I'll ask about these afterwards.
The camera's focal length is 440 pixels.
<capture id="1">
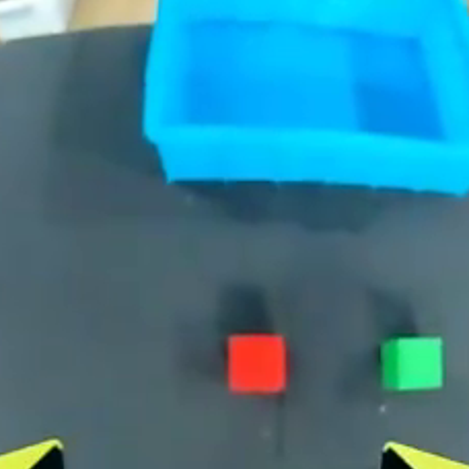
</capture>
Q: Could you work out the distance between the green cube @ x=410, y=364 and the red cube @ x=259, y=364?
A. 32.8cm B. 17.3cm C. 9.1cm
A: C
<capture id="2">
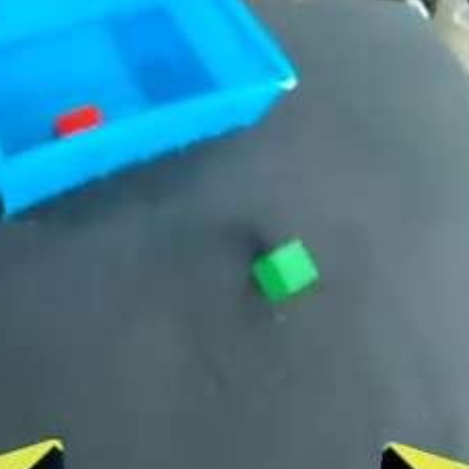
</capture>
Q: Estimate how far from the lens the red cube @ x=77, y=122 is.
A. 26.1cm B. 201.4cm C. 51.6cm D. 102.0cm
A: A
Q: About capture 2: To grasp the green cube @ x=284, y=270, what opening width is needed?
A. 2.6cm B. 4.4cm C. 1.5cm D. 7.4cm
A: B
